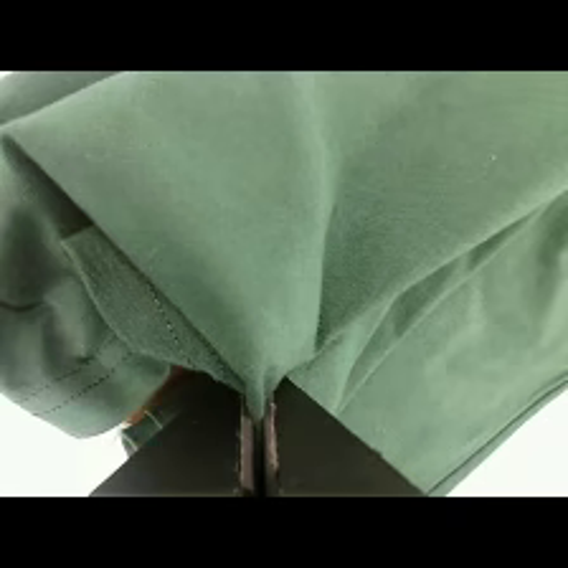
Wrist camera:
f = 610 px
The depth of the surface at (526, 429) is 35.8 cm.
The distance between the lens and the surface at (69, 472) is 21.0 cm.
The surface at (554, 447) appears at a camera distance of 38.0 cm.
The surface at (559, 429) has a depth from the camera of 37.8 cm.
